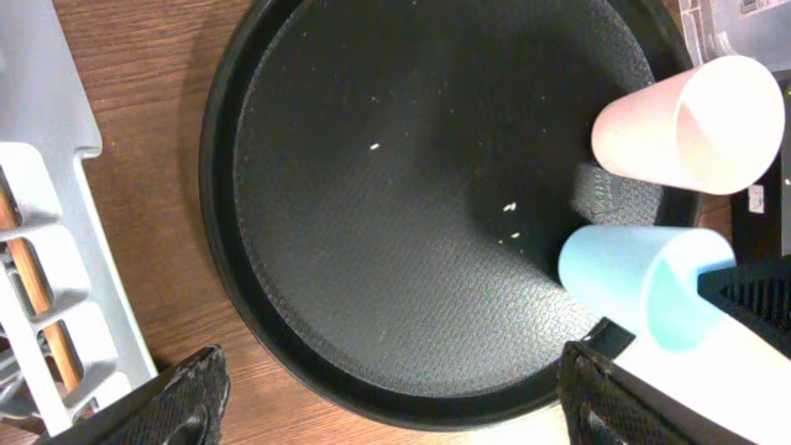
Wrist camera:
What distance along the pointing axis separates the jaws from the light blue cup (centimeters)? 12.9
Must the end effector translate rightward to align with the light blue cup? Yes.
